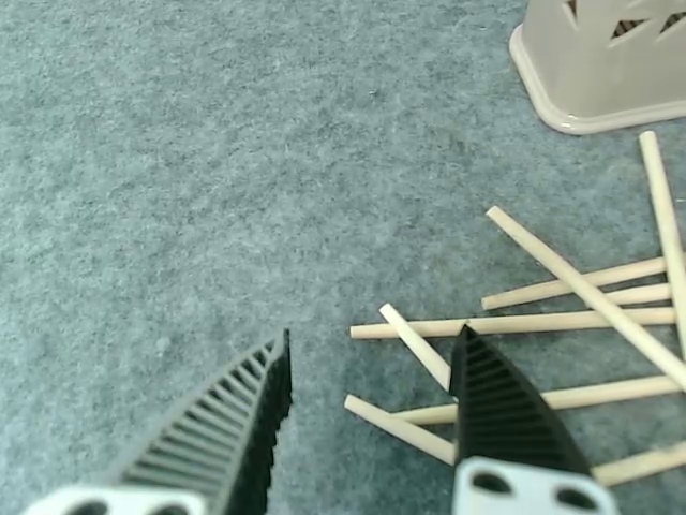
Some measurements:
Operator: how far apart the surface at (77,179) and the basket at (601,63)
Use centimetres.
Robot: 18.6 centimetres
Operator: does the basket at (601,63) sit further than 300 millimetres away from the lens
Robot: nope
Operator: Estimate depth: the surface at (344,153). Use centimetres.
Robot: 18.1 centimetres
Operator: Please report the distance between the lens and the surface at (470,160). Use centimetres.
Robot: 17.7 centimetres
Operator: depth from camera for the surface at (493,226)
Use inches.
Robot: 6.6 inches
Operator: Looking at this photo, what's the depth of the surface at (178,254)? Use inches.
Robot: 6.7 inches
